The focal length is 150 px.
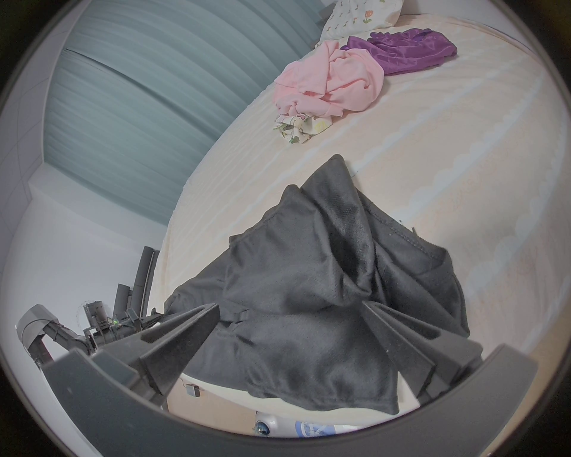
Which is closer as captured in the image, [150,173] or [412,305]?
[412,305]

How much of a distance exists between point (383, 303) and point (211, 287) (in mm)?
262

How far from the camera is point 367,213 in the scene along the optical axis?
133 mm

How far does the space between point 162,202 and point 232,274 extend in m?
2.35

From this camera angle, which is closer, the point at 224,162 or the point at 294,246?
the point at 294,246

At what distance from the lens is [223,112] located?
3.807 ft

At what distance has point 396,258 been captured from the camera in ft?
0.34

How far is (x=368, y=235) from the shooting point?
11.6 cm

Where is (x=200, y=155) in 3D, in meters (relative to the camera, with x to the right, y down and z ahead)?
(-0.916, -0.795, 1.450)

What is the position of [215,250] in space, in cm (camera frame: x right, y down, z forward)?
(-14.6, 4.5, 30.5)

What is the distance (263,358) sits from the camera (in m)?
0.12

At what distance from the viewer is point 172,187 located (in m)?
1.67

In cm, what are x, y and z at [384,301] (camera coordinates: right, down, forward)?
(6.9, 5.0, 8.9)

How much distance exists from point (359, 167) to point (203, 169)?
990mm

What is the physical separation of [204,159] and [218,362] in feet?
4.26

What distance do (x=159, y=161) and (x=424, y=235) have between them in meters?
2.13

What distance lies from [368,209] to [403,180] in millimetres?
45

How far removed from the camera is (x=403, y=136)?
0.13 metres

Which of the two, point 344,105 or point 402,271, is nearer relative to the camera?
point 402,271

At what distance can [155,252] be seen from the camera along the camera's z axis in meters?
1.86

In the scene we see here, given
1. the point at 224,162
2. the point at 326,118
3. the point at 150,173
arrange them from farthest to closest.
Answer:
the point at 150,173 > the point at 224,162 > the point at 326,118

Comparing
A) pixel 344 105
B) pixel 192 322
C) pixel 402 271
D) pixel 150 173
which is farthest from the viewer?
pixel 150 173

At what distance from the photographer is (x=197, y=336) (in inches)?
2.46
